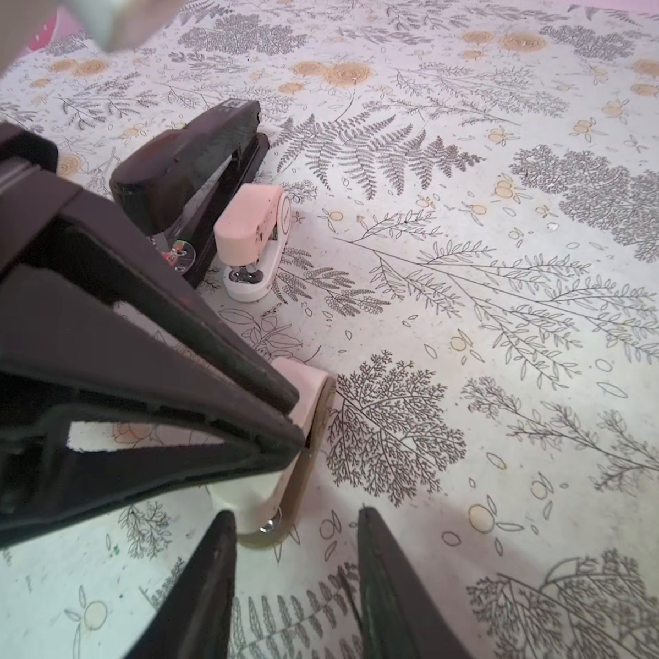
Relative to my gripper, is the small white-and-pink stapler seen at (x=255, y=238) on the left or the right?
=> My answer: left.
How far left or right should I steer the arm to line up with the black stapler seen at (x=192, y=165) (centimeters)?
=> 5.2cm to the left to line up with the black stapler seen at (x=192, y=165).
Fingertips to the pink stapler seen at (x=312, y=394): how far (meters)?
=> 0.052m, roughly.
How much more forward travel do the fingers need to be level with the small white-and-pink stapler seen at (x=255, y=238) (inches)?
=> I'd say 4.6in.
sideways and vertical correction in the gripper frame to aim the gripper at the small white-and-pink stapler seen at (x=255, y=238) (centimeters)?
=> To line the gripper up with the small white-and-pink stapler seen at (x=255, y=238) in its own frame, it should move 1.8cm to the left and 3.9cm up.
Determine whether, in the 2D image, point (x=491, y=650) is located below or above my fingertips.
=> In the 2D image, point (x=491, y=650) is below the fingertips.
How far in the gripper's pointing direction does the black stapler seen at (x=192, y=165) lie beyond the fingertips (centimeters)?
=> 14.8cm ahead.
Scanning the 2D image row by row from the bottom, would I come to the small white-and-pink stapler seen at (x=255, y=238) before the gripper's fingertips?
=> No.
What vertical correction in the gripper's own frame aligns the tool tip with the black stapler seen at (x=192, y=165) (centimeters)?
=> The up/down offset of the black stapler seen at (x=192, y=165) from the tool axis, in the gripper's frame, is 6.7cm up.
